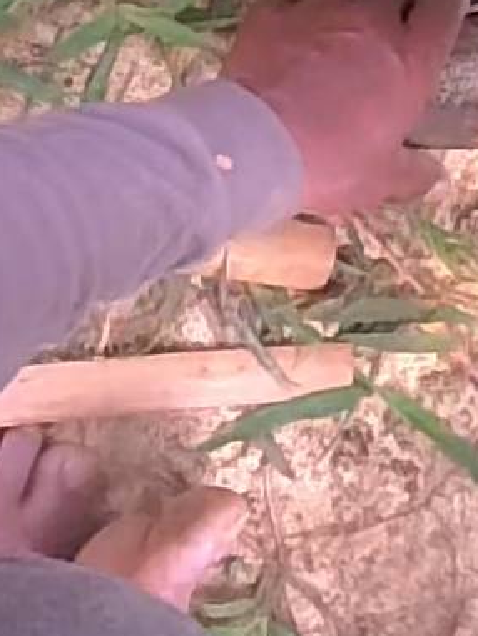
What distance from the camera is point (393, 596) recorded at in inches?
22.78

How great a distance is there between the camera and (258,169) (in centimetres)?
38.1

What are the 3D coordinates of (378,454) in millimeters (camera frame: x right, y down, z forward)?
(73, 70, 568)

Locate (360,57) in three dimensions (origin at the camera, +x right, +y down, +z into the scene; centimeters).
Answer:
(5.1, -10.9, 42.7)

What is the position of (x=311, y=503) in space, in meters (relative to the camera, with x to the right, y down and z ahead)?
(0.037, 0.094, 0.563)

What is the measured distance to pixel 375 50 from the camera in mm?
429

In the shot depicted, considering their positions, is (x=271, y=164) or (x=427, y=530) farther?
(x=427, y=530)

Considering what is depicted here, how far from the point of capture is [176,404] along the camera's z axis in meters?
0.522

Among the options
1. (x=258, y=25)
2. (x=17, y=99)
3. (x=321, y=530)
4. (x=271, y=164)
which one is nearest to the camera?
(x=271, y=164)

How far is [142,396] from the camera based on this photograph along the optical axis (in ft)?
1.693

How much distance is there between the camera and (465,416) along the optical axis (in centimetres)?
57.1

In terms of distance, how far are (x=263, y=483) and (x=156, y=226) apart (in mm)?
239

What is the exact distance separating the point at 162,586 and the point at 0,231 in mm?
215

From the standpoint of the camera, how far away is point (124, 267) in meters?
0.344

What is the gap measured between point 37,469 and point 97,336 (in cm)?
7.0

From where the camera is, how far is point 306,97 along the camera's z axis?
415mm

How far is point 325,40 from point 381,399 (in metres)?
0.210

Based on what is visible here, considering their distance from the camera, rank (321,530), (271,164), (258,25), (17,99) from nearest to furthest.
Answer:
(271,164)
(258,25)
(17,99)
(321,530)

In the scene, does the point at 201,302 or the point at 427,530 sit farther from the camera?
the point at 427,530

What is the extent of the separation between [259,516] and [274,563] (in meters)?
0.026

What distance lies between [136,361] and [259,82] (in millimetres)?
166

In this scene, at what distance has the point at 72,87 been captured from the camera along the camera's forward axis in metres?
0.494
